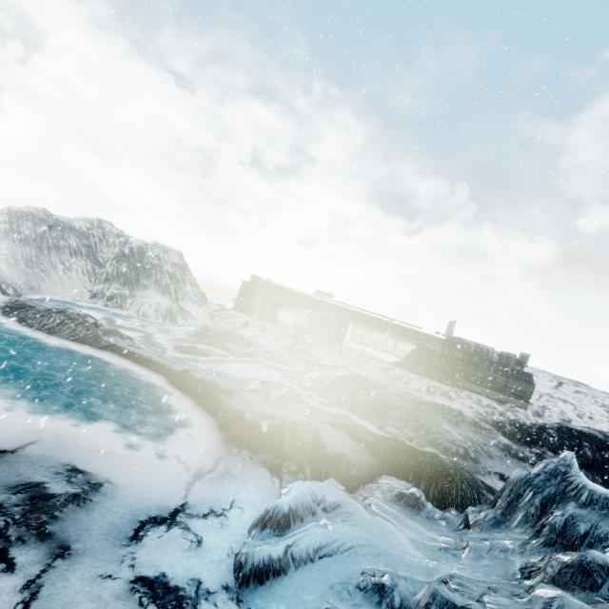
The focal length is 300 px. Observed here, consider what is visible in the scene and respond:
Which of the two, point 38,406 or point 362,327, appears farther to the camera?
point 362,327

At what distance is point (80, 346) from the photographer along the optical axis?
1277 centimetres

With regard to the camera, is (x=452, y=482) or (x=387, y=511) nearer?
(x=387, y=511)

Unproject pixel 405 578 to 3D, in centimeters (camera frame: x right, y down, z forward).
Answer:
(158, 427, 476)

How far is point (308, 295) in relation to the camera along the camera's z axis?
3788 cm

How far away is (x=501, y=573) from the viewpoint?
4613mm

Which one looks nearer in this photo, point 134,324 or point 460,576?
point 460,576

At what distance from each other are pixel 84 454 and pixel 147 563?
11.2ft

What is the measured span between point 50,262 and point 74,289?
2.41 meters

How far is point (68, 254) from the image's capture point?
2275cm

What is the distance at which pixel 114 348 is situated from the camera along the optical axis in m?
13.4

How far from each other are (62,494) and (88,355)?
8.54 metres

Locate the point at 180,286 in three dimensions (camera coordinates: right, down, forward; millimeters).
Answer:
(-12757, -1808, 31281)

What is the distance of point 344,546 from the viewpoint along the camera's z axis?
546 cm

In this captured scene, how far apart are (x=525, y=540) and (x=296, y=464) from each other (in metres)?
5.13

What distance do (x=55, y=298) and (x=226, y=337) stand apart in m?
10.9

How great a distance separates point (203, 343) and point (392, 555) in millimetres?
16351

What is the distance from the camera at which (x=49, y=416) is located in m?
7.93

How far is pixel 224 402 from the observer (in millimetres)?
11273

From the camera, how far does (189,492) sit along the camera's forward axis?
21.7ft

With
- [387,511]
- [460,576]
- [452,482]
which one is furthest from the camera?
[452,482]

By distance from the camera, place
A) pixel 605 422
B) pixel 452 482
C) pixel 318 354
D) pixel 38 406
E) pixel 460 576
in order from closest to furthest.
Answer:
1. pixel 460 576
2. pixel 38 406
3. pixel 452 482
4. pixel 318 354
5. pixel 605 422

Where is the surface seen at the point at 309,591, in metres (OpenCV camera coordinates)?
(0.08, 4.45, 4.72)
